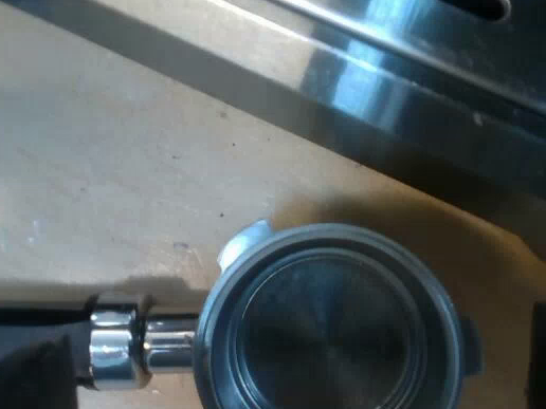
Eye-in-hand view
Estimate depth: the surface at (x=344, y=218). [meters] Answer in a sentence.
Looking through the camera, the surface at (x=344, y=218) is about 0.181 m away.
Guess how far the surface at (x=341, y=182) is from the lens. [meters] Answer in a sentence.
The range from the camera to the surface at (x=341, y=182) is 0.181 m.
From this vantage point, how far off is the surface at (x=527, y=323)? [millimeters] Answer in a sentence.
The camera sees the surface at (x=527, y=323) at a depth of 174 mm.
